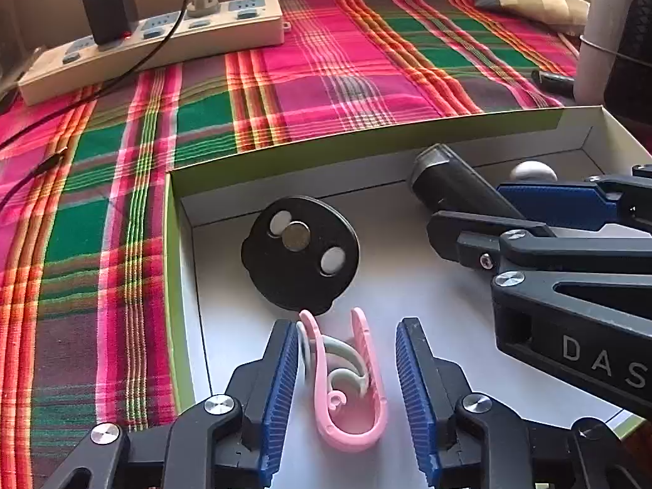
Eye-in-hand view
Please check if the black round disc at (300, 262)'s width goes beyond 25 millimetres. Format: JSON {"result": true}
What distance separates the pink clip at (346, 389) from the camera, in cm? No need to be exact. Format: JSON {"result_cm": 12}
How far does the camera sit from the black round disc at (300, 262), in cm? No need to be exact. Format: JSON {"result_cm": 14}
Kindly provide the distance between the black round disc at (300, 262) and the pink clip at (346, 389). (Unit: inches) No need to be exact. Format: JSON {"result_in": 2}
